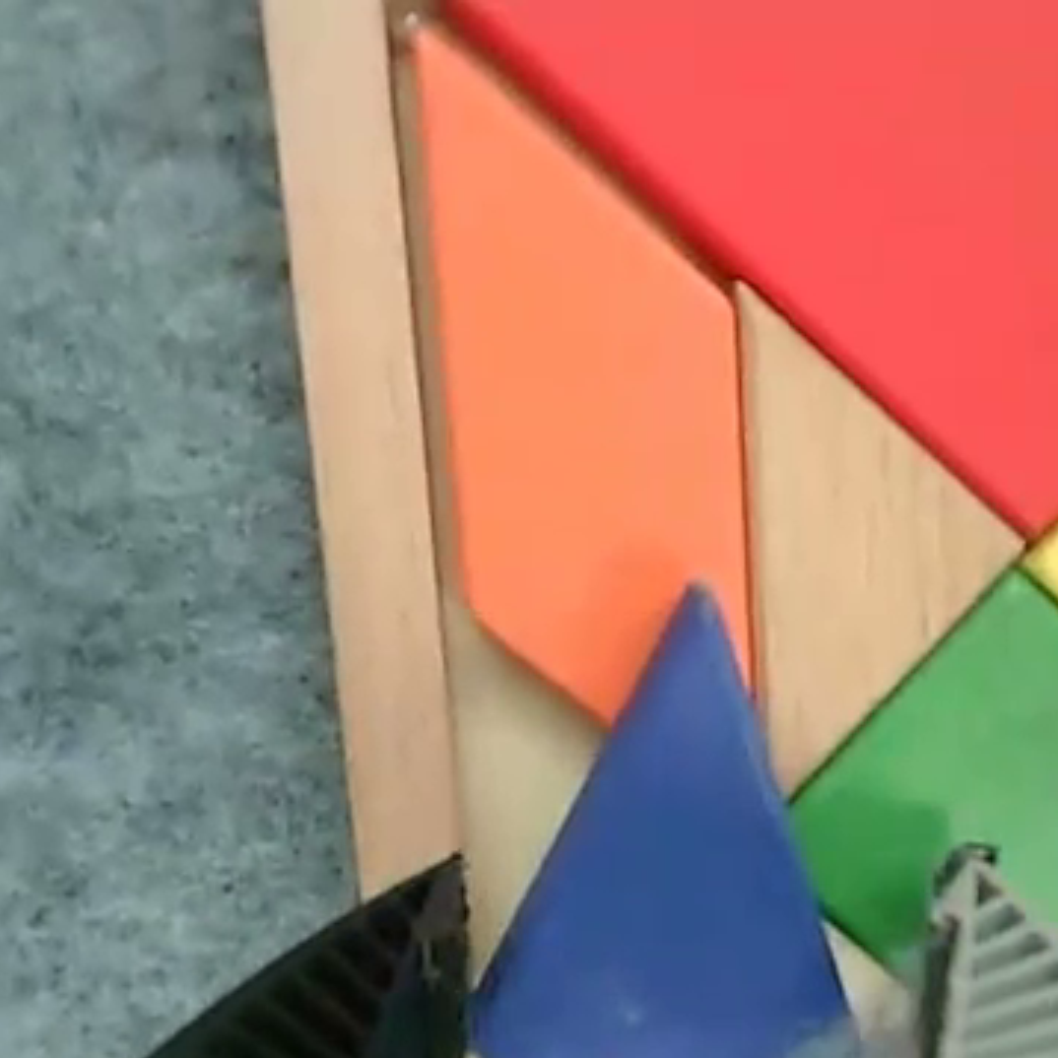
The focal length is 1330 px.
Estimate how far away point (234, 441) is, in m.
0.124
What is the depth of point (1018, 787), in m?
0.122
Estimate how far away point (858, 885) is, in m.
0.124
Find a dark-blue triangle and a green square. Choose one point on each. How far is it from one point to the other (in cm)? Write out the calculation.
Dark-blue triangle: pixel (660, 988), depth ≈ 11.8 cm
Green square: pixel (1021, 740), depth ≈ 12.1 cm
Gap across the image ≈ 4.0 cm
Depth gap = 12.1 − 11.8 = 0.3 cm
Distance = √(gap across the image² + depth gap²) = √(4.0² + 0.3²) = 4.0 cm
